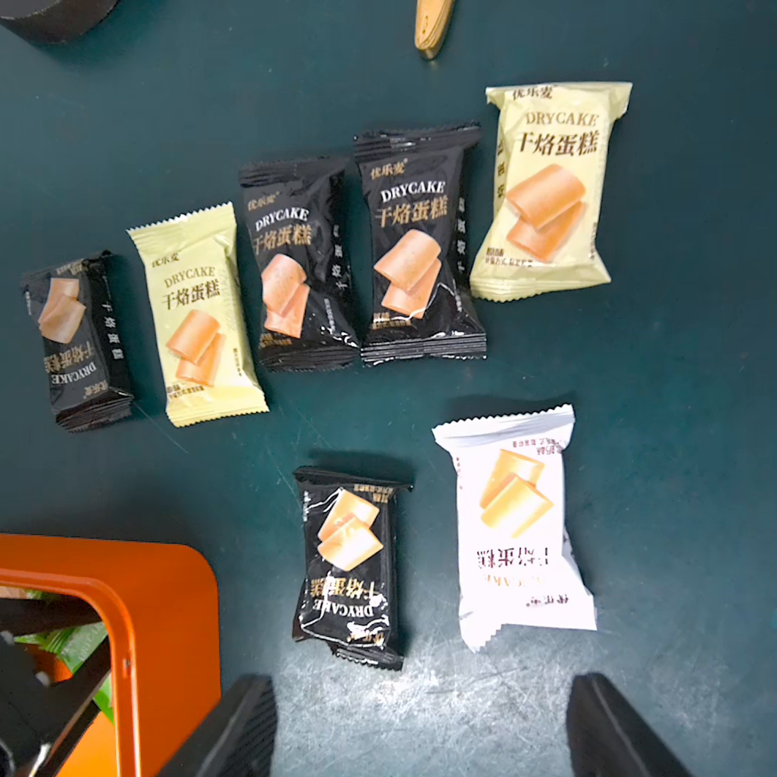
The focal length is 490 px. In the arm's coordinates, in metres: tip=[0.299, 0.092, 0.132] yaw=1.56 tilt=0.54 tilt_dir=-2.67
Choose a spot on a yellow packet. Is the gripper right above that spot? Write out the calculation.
Yellow packet: at (186, 245)
Going straight down, the gripper lands at: (473, 570)
Error right in the image ≈ -0.136 m
Error up in the image ≈ 0.138 m
Image right, in the arm's axes = (cos(yaw), sin(yaw)) = (cos(1.56), sin(1.56)) = (0.011, 1.000)
Image up, in the arm's axes = (-sin(yaw), cos(yaw)) = (-1.000, 0.011)
Move = error right × image right + error up × image up = -0.136 × (0.011, 1.000) + 0.138 × (-1.000, 0.011) = (-0.139, -0.134) m
Goal = tip + move = (0.299, 0.092) + (-0.139, -0.134) = (0.160, -0.042) m
Length of the move = √((-0.139)² + (-0.134)²) = 0.193 m
Lined up (within 0.02 m)? 0.193 ≥ 0.02, so no
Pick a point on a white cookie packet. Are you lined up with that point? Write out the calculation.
White cookie packet: at (519, 574)
Going straight down, the gripper lands at: (473, 570)
Error right in the image ≈ 0.018 m
Error up in the image ≈ 0.000 m
Image right, in the arm's axes = (cos(yaw), sin(yaw)) = (cos(1.56), sin(1.56)) = (0.011, 1.000)
Image up, in the arm's axes = (-sin(yaw), cos(yaw)) = (-1.000, 0.011)
Move = error right × image right + error up × image up = 0.018 × (0.011, 1.000) + 0.000 × (-1.000, 0.011) = (0.000, 0.018) m
Goal = tip + move = (0.299, 0.092) + (0.000, 0.018) = (0.299, 0.110) m
Length of the move = √(0.000² + 0.018²) = 0.018 m
Lined up (within 0.02 m)? 0.018 < 0.02, so yes
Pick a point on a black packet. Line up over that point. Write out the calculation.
Black packet: at (426, 321)
Going straight down, the gripper lands at: (473, 570)
Error right in the image ≈ -0.019 m
Error up in the image ≈ 0.096 m
Image right, in the arm's axes = (cos(yaw), sin(yaw)) = (cos(1.56), sin(1.56)) = (0.011, 1.000)
Image up, in the arm's axes = (-sin(yaw), cos(yaw)) = (-1.000, 0.011)
Move = error right × image right + error up × image up = -0.019 × (0.011, 1.000) + 0.096 × (-1.000, 0.011) = (-0.096, -0.018) m
Goal = tip + move = (0.299, 0.092) + (-0.096, -0.018) = (0.203, 0.074) m
Length of the move = √((-0.096)² + (-0.018)²) = 0.098 m
Lined up before moving (within 0.02 m)? 0.098 ≥ 0.02, so no
